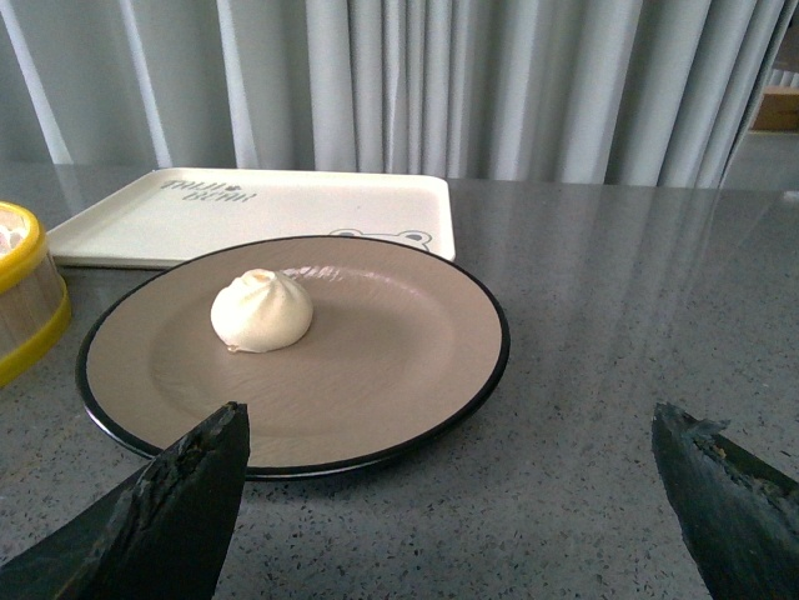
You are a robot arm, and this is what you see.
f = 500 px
The Euclidean distance from the gripper fingertips to the plate at <401, 355> is 19 centimetres.
